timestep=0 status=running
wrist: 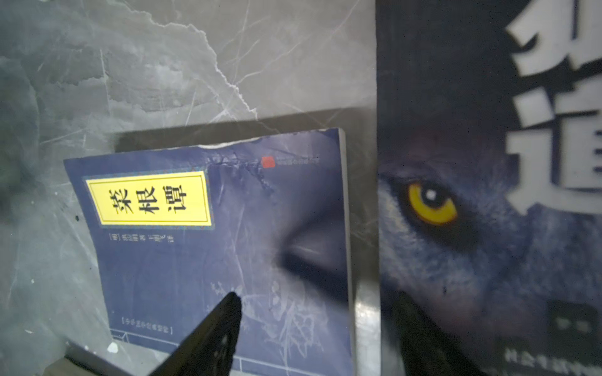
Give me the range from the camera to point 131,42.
15.5 centimeters
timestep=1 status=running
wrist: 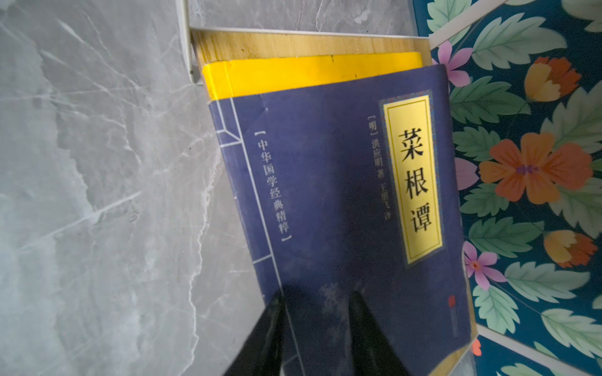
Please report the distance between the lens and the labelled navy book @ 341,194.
11.0 centimeters
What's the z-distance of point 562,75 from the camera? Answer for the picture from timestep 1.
18.9 centimeters
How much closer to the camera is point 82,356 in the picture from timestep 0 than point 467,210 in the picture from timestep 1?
9.5 centimeters
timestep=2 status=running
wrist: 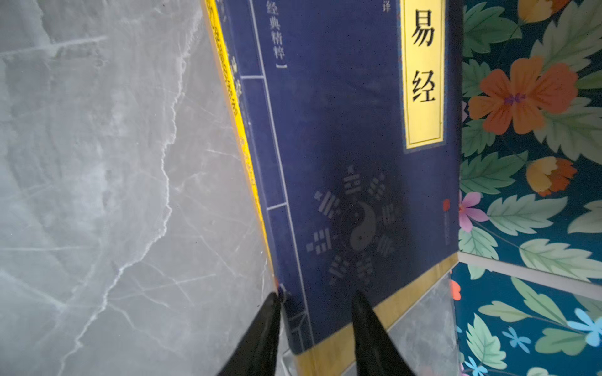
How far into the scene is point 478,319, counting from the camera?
31.7 centimeters
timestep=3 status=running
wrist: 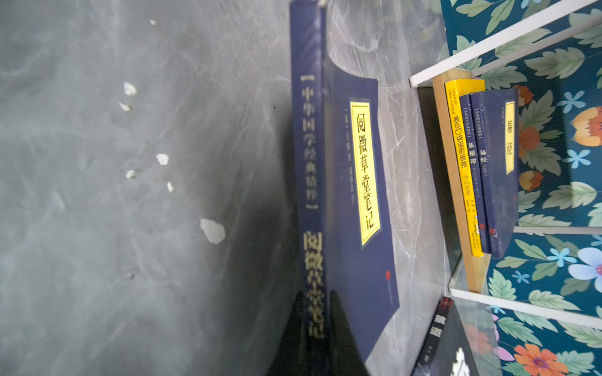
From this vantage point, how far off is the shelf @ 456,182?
26.9 centimeters
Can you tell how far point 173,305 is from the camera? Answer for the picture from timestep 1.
12.7 centimeters
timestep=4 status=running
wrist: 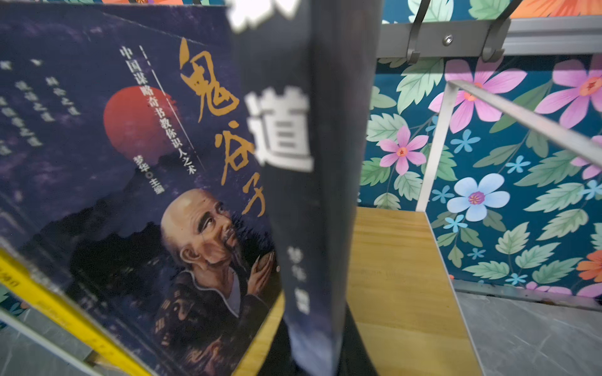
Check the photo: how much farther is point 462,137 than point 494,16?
7.6 centimeters
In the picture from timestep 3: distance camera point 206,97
10.2 centimeters
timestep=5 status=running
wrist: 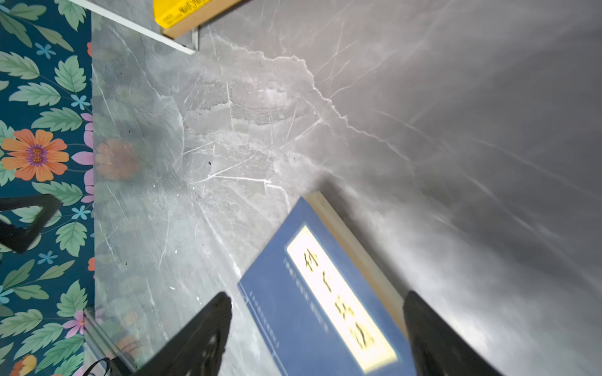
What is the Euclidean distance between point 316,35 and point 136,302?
47.5 centimeters
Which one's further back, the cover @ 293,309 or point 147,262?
point 147,262
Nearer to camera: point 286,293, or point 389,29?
point 389,29
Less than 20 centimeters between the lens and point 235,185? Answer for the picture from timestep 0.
yes
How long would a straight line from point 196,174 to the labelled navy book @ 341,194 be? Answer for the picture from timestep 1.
9.3 centimeters
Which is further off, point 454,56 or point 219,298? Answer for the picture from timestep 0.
point 219,298
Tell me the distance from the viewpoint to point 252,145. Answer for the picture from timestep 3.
11.6 centimeters
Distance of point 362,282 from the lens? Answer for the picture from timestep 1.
11.8 centimeters
